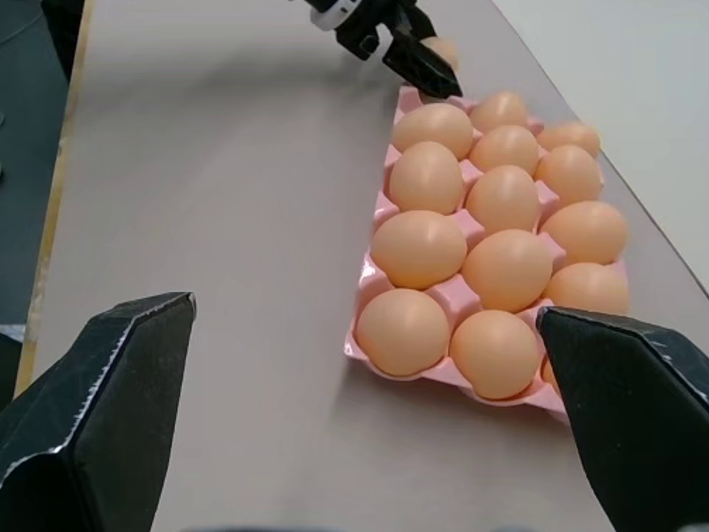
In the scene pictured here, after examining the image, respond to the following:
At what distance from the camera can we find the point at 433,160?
30.6 cm

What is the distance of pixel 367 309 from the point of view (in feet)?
0.828

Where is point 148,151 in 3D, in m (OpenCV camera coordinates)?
(-0.128, -0.071, 0.343)

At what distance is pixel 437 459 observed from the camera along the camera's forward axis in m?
0.240

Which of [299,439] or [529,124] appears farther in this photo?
[529,124]

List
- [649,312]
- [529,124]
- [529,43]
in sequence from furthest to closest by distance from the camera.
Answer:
[529,43]
[529,124]
[649,312]

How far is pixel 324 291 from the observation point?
296 mm

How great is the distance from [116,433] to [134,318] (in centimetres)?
1.7

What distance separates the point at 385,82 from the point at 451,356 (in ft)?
0.901

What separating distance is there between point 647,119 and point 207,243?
39.2 cm

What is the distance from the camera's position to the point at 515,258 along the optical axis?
269mm

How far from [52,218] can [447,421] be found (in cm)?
22.9

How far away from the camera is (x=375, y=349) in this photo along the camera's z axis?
0.239 meters

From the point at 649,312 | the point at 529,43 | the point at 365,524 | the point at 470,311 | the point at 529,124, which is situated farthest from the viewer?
the point at 529,43

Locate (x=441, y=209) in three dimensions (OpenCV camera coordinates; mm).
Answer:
(46, -30, 298)

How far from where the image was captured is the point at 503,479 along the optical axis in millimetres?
239

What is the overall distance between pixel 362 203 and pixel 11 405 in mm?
297

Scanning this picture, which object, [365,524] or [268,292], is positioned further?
[268,292]

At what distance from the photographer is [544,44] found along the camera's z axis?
1.813ft

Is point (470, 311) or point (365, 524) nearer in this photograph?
point (365, 524)

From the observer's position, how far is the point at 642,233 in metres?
0.373

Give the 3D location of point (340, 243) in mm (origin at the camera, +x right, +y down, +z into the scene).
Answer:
(-8, -13, 322)

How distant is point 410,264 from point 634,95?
364 millimetres
